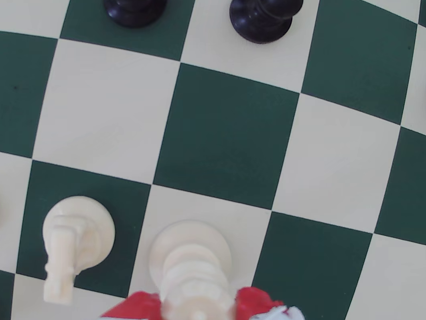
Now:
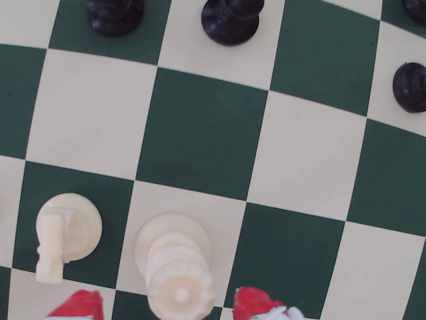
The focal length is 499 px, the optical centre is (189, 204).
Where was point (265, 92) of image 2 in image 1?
[296, 94]
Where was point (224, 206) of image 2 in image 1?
[247, 215]
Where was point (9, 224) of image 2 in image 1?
[13, 228]
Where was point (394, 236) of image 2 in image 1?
[420, 250]
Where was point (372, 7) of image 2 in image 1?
[410, 10]
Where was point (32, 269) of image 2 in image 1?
[38, 280]
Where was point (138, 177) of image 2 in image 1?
[155, 182]
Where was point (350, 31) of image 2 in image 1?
[386, 34]
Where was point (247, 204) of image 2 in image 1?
[272, 213]
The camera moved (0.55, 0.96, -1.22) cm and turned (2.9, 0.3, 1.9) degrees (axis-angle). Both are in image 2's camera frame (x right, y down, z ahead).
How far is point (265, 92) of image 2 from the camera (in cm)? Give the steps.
Match in image 1: (296, 94)
Lens distortion: too large to triangulate
Estimated depth ≈ 15.7 cm
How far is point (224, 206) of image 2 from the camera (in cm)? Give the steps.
Match in image 1: (247, 215)
Lens distortion: small
With the camera's turn undone = (247, 215) rotated by (-2.9, -0.3, -1.9) degrees = (245, 238)
Parallax in y = 238 - 206 = 32 px
Pixels from centre = 238 - 204 = 34 px
Depth = (focal length * move down - pixels from centre * move ahead) / parallax = (499 * 0.96 - 34 * (-1.22)) / 32 = (479.04 - (-41.48)) / 32 = 520.52 / 32 = 16.3 cm
